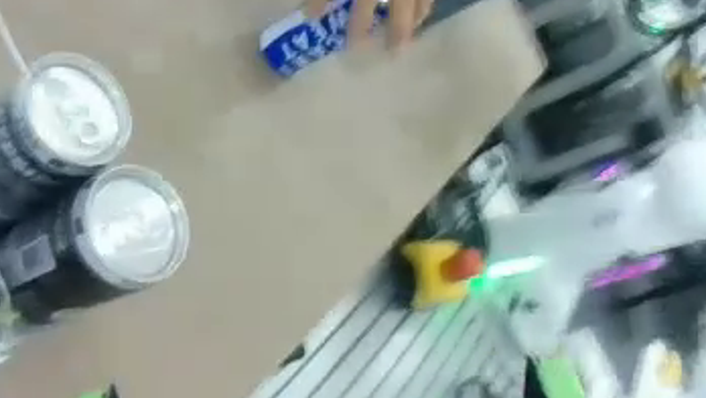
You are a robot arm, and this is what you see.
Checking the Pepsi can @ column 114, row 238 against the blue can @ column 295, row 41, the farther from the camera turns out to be the blue can.
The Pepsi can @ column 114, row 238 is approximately 49mm in width.
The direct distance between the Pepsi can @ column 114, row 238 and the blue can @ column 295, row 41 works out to 368mm.
